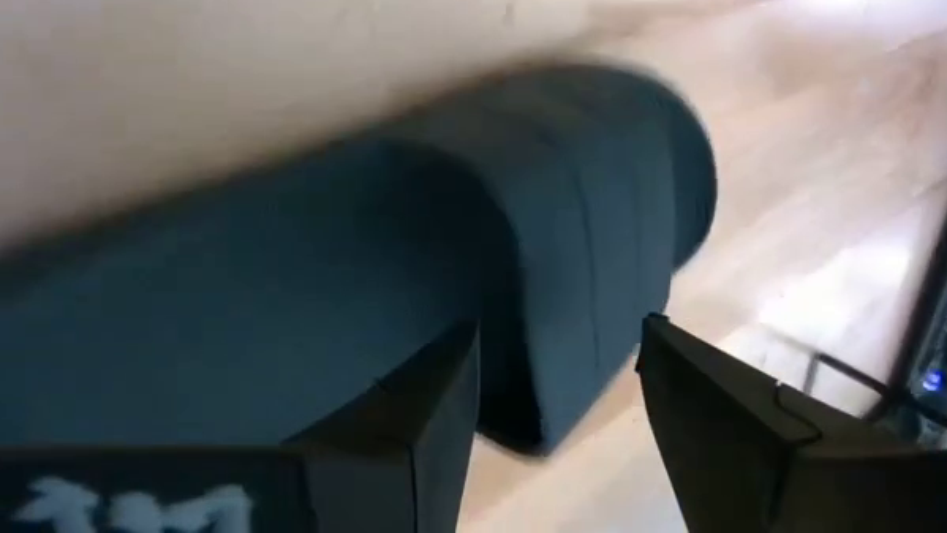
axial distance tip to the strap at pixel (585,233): 0.03 m
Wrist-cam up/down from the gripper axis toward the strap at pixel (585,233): Up
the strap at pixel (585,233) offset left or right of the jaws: Right by 0.01 m
